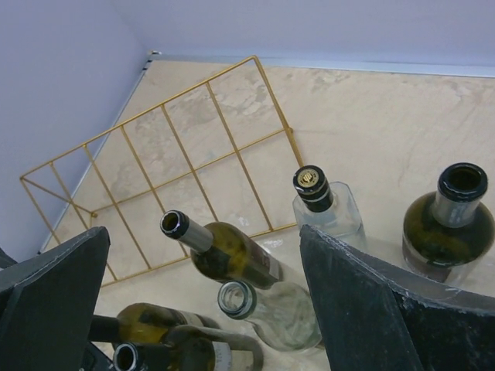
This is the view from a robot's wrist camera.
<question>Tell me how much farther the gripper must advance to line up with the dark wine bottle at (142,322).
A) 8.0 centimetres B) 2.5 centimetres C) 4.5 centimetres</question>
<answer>A)</answer>
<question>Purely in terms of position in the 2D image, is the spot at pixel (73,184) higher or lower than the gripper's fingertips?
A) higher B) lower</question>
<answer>A)</answer>
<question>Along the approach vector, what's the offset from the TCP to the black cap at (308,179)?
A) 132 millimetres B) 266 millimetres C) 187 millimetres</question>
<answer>A)</answer>
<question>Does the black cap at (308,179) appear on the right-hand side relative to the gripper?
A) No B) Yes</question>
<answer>B)</answer>
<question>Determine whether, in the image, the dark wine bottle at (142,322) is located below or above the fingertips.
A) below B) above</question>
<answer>A)</answer>
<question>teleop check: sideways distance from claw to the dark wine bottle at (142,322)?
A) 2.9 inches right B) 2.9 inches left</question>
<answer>B)</answer>
